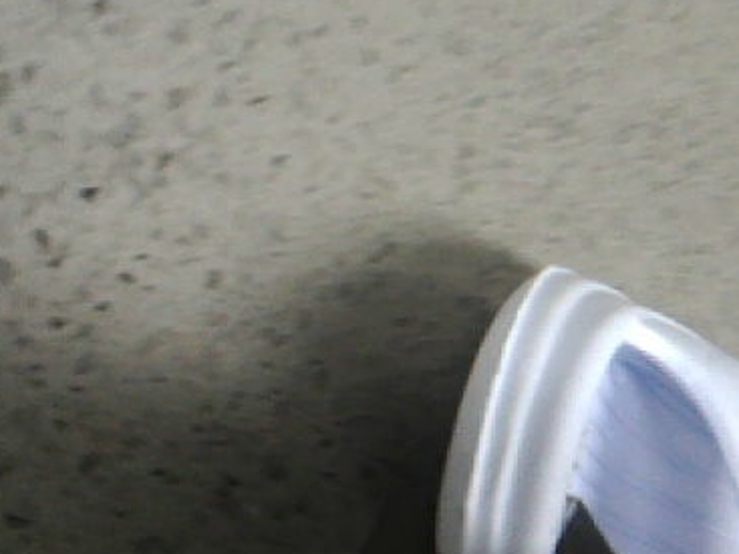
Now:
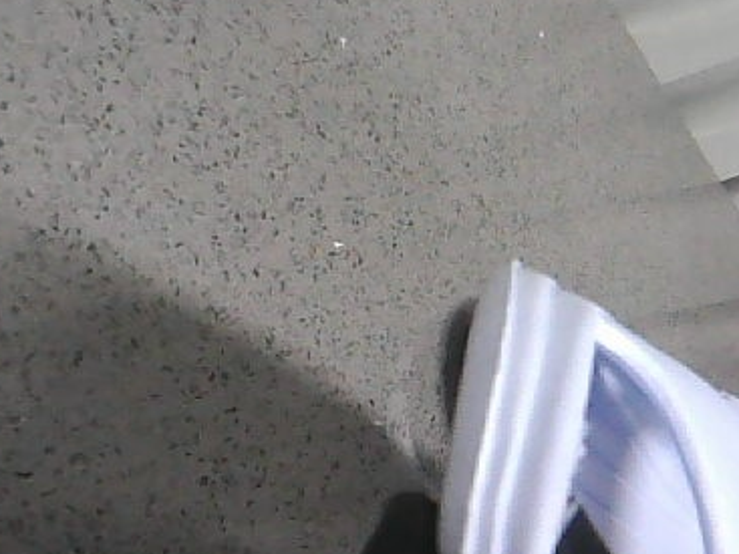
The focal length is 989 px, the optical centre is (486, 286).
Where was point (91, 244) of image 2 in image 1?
hidden
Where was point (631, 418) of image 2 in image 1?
moved
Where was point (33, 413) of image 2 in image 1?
hidden
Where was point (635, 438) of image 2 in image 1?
moved
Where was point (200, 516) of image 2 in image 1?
out of view
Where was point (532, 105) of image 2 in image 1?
out of view
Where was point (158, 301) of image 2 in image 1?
hidden
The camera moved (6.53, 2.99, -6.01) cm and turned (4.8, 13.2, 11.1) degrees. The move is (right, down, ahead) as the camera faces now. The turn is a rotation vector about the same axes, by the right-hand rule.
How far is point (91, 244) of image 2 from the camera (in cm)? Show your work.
Match in image 1: hidden, so can't triangulate
Estimated depth: about 24.8 cm
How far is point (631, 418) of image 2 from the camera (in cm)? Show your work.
Match in image 1: it moved, so can't triangulate
Estimated depth: about 13.8 cm
